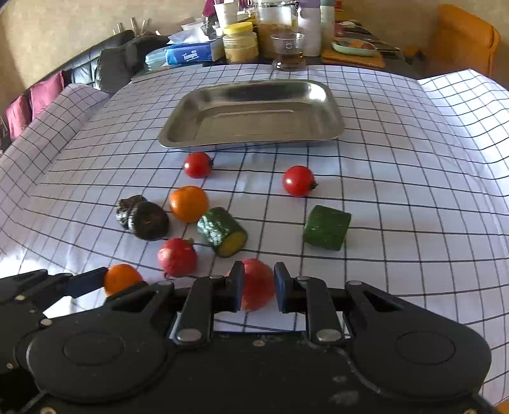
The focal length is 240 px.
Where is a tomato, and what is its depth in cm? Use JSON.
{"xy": [299, 182], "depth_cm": 24.0}
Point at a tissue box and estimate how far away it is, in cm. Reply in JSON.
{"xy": [209, 51], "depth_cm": 51.5}
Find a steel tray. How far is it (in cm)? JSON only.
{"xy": [239, 114], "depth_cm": 37.7}
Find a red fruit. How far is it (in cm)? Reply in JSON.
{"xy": [177, 256], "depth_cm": 19.2}
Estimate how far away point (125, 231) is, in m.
0.25
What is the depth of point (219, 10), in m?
0.50
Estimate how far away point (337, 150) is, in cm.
30.1
